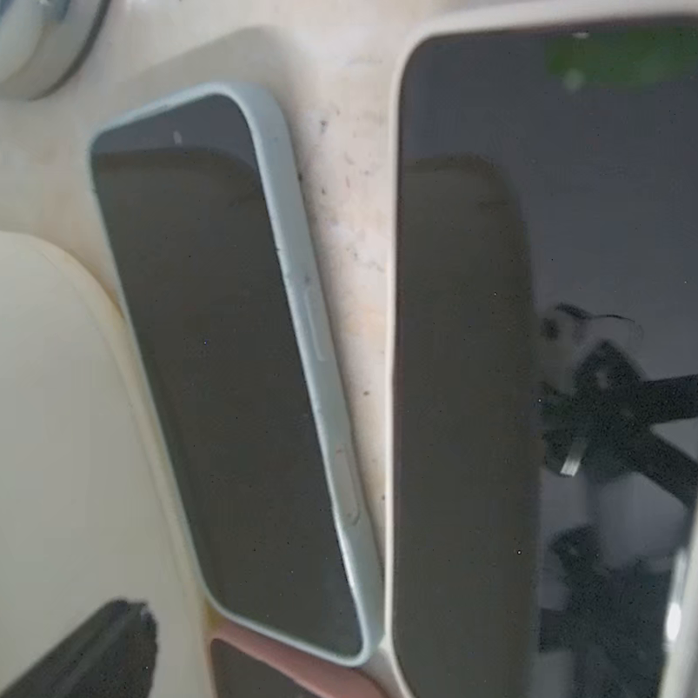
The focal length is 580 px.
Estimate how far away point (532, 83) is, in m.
0.097
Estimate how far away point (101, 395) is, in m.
0.173
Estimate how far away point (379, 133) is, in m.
0.130
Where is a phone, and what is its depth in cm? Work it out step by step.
Pixel: (192, 163)
Edge pixels: (176, 95), (304, 649)
Span in the image = sqrt((304 - 176)**2 + (649 - 95)**2) = 569 px
Real span ~ 15.3 cm
Depth = focal length * real span / span in the image = 580 * 15.3 / 569 = 15.6 cm
